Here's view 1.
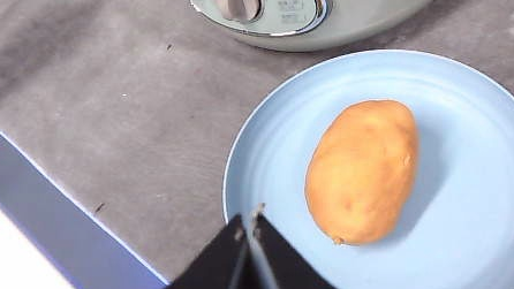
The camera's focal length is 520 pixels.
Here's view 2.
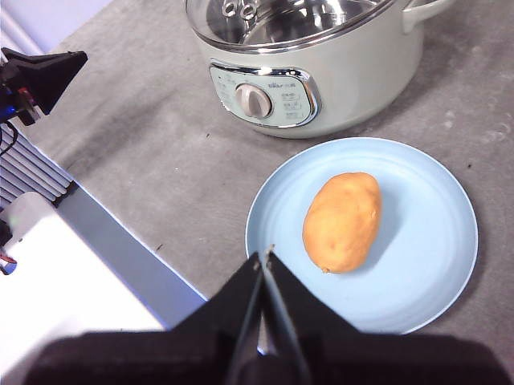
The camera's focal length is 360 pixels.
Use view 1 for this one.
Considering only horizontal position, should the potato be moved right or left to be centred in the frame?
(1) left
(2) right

1

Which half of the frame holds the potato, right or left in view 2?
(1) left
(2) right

2

